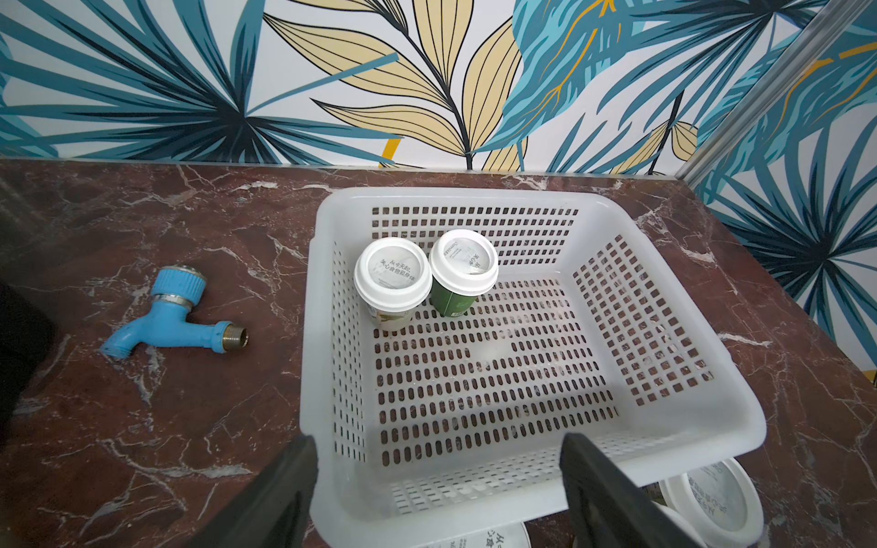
Compute the offset of the small blue fitting from the fingertips (where they meet when closed) in the camera frame, x right, y down, z forward, in mm. -> (-245, -12, 181)
